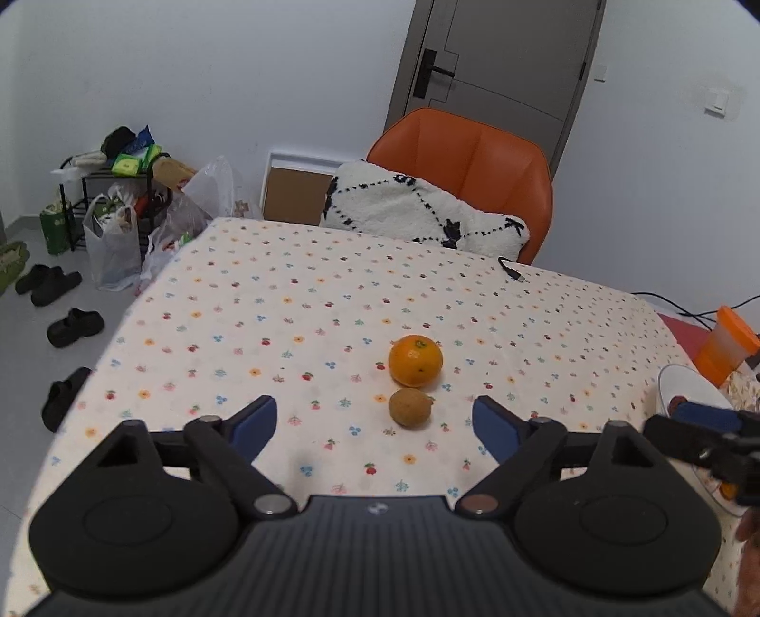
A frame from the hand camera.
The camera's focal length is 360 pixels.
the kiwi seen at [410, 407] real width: 27 mm
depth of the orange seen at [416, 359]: 228 mm
